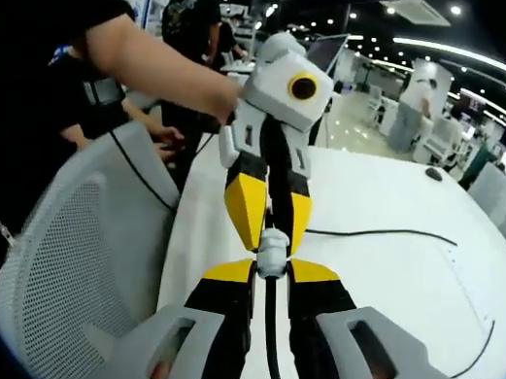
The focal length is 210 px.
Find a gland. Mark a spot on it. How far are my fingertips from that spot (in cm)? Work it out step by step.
Where the fingertips would meet: at (268, 255), depth ≈ 12.5 cm
Gland: at (274, 253), depth ≈ 11.0 cm
Ahead = object depth - fingertip depth = 11.0 - 12.5 = -1.5 cm
Right of the fingertips ≈ 0.3 cm
Down from the fingertips ≈ -0.9 cm
Straight-line distance = √(ahead² + right² + down²) = √((-1.5)² + 0.3² + (-0.9)²) = 1.8 cm
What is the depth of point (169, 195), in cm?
33.7
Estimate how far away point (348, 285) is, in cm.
25.7
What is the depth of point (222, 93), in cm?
27.4
